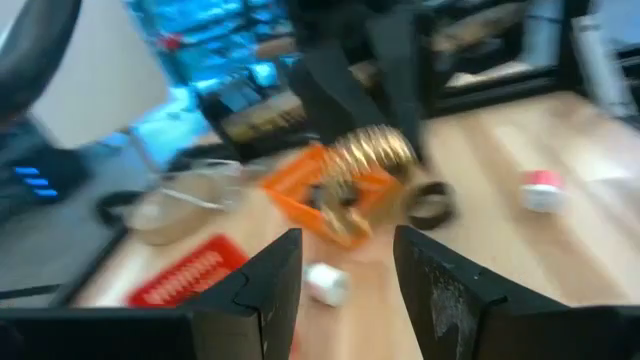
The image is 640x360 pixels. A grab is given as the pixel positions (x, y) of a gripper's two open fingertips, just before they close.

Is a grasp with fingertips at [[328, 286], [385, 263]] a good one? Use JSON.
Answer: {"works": false, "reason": "finger_hits_object"}

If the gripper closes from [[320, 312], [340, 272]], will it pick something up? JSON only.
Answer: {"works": true}

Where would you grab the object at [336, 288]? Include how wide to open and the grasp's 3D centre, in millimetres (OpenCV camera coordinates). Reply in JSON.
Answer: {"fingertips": [[300, 301], [357, 275]], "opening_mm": 61, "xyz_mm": [7, 103, 317]}

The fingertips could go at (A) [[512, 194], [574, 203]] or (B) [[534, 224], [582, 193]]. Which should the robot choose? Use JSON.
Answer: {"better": "A", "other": "slips"}

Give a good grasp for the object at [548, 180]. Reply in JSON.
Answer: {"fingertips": [[513, 195], [572, 201]]}

